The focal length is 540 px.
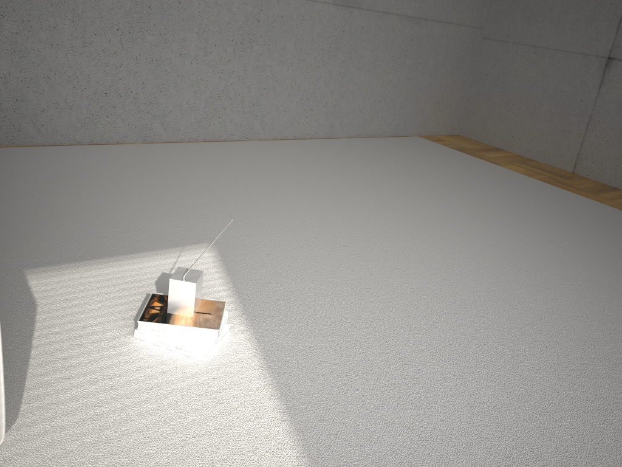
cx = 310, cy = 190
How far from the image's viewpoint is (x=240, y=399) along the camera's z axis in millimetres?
1601

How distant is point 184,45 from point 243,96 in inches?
25.5

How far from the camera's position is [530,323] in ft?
7.52

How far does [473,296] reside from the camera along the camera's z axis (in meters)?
2.45

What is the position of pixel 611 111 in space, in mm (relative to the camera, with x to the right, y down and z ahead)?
(2713, -712, 4849)

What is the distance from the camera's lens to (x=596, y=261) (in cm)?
307

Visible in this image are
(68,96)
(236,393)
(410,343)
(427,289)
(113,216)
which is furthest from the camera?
(68,96)

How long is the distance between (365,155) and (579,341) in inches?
106

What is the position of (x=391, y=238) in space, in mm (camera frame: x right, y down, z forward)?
(443, 265, 2955)

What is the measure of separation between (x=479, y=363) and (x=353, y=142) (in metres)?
3.28

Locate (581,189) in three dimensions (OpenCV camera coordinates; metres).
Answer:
(2.33, -0.01, 4.62)

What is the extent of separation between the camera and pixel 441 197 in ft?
12.5

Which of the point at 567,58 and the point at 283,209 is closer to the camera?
the point at 283,209

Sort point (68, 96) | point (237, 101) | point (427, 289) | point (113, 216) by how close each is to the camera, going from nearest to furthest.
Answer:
point (427, 289)
point (113, 216)
point (68, 96)
point (237, 101)

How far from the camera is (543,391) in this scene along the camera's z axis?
1855 millimetres

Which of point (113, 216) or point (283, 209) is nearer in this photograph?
point (113, 216)

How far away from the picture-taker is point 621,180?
483 cm

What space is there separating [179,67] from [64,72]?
801 millimetres

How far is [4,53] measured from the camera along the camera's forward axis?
10.9 feet

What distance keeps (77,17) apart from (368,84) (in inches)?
104

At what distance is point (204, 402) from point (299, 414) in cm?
28

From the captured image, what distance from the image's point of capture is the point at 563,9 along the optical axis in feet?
16.8

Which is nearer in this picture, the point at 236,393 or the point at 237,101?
the point at 236,393
